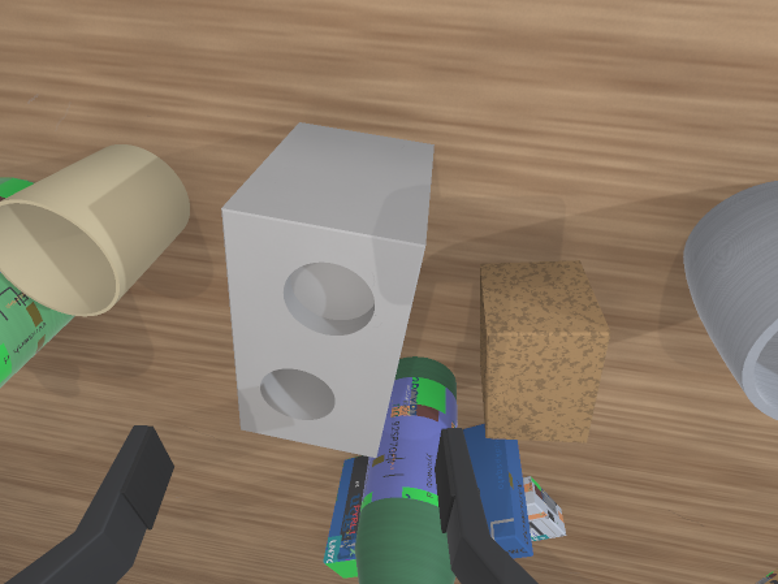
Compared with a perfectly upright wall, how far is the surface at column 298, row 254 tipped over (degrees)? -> 90
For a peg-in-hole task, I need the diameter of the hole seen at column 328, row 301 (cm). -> 3
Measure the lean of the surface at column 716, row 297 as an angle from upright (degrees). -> 3
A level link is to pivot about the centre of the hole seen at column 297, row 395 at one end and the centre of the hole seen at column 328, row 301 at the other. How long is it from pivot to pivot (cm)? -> 5
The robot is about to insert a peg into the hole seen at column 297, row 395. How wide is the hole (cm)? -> 3
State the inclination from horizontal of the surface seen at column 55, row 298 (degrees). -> 89
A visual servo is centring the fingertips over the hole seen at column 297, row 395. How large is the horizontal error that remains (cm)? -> 2
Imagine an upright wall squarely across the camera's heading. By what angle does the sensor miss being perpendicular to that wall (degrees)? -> 38
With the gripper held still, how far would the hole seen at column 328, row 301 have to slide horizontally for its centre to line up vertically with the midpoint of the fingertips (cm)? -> 3
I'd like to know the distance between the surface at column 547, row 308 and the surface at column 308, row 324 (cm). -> 9
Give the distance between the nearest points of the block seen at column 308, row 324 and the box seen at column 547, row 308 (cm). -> 3
